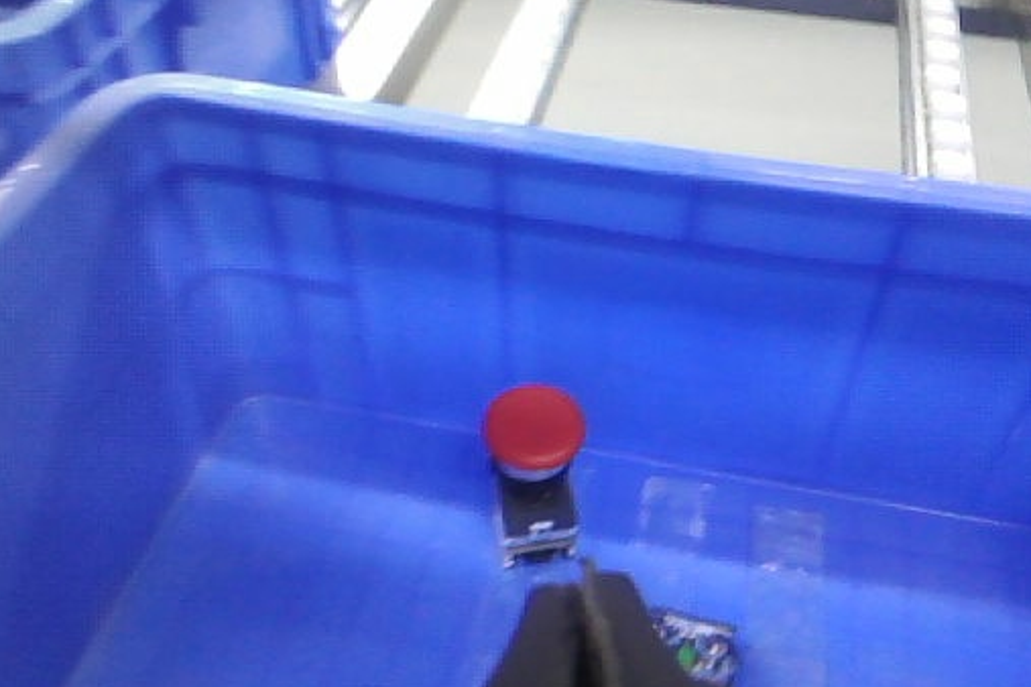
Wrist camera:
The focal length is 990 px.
### Estimate the red button's real width, not how big it looks in the image. In cm, please. Roughly is fine.
Around 4 centimetres across.

### What is the depth value of the red button? In cm, please. Roughly is fine.
Looks like 35 centimetres.

